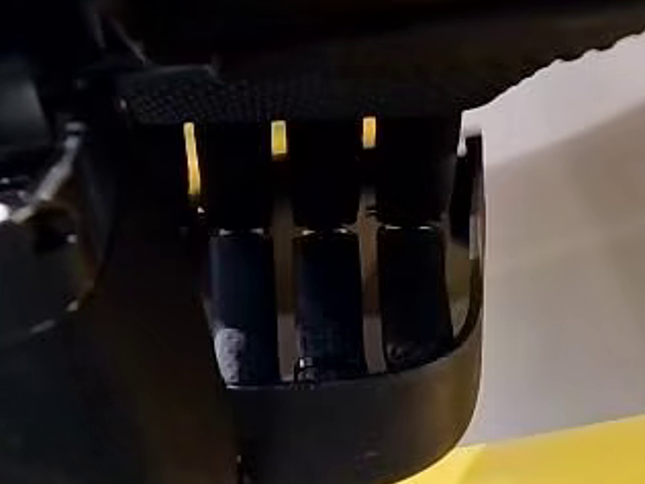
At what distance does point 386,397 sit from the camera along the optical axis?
90 millimetres

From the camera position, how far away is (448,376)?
9.5cm

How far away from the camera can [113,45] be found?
5.2cm

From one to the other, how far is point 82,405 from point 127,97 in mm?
28

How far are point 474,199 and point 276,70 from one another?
5.5 cm

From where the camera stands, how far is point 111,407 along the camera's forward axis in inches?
2.13

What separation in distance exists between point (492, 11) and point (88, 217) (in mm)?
38

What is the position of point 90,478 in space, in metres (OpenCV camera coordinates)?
(-0.022, 0.022, 0.055)

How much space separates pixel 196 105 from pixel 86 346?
2.5 cm

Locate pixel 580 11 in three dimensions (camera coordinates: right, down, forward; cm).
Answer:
(2.2, -2.0, 5.7)

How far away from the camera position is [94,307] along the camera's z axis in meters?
0.051

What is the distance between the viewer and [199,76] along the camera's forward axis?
0.056 metres

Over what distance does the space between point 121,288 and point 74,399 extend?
1.1 centimetres

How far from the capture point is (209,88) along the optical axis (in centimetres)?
5.8

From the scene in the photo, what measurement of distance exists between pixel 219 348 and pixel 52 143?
0.044 m

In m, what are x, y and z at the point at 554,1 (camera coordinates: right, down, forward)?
(0.019, -0.020, 0.056)

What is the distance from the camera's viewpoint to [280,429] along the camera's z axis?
0.086 m

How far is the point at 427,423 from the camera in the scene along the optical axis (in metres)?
0.095
